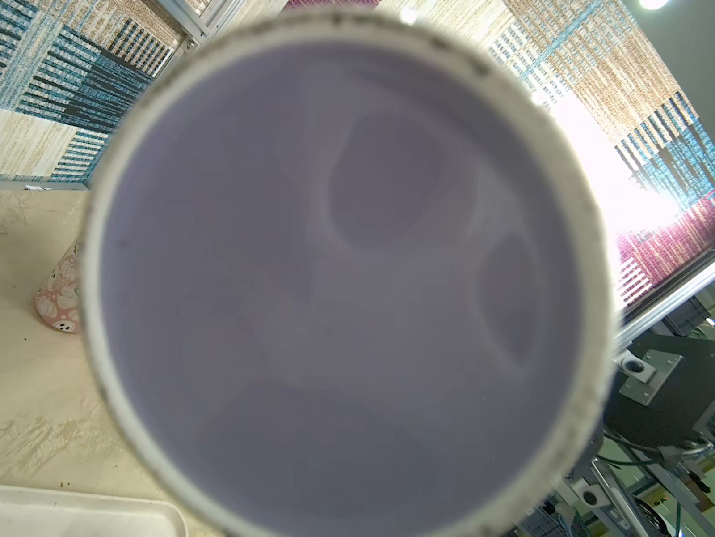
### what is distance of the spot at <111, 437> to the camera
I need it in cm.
roughly 32.1 cm

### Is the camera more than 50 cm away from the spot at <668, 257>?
yes

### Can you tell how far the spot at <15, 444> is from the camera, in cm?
roughly 24.9 cm

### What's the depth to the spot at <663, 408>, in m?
roughly 0.654 m

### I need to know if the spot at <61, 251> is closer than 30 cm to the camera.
no

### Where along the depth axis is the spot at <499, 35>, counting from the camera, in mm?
roughly 588 mm

